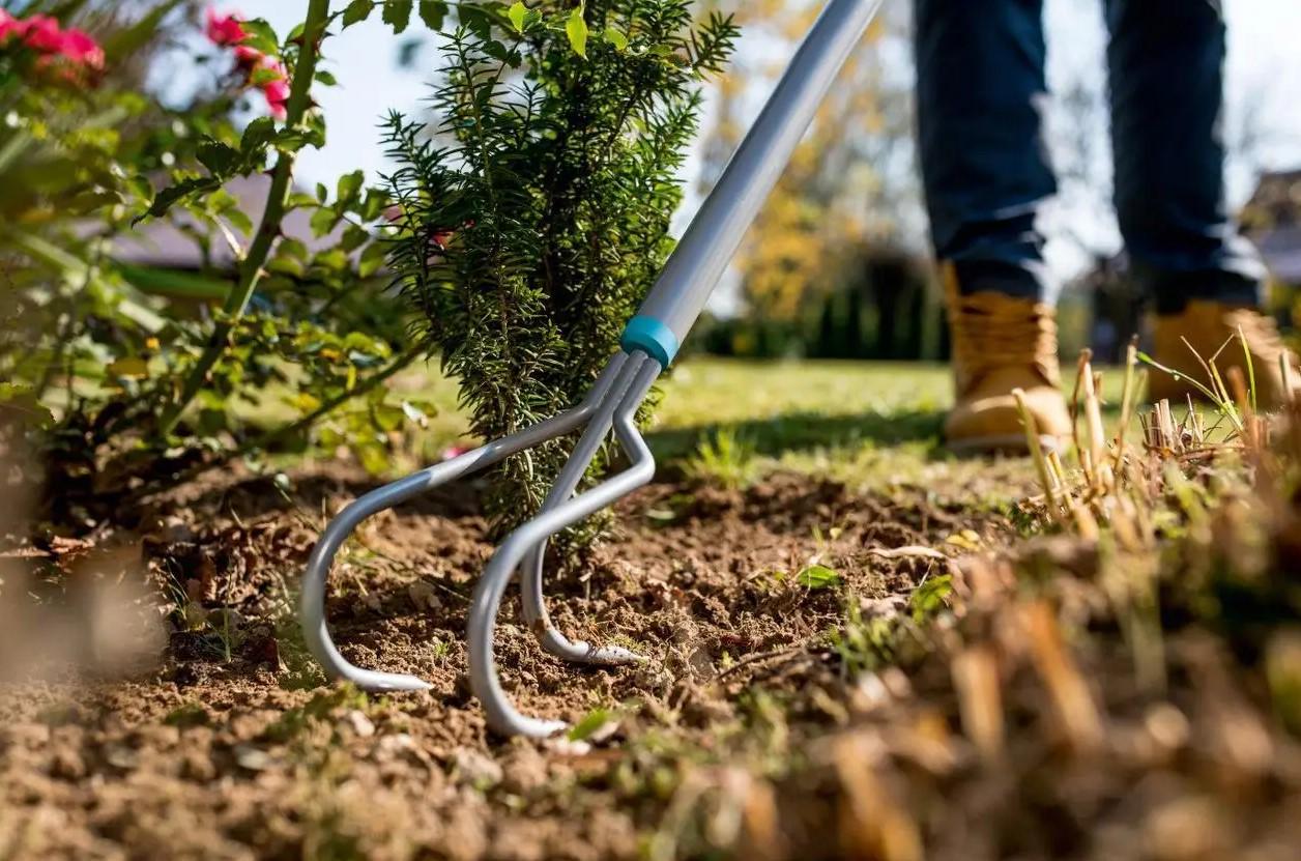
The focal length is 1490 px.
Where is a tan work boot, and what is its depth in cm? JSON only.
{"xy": [1001, 370], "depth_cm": 119.4}
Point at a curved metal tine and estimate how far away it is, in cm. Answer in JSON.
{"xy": [532, 539], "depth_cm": 70.7}
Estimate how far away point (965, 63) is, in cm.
118.7
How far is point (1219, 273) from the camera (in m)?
1.269
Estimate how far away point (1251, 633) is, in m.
0.640
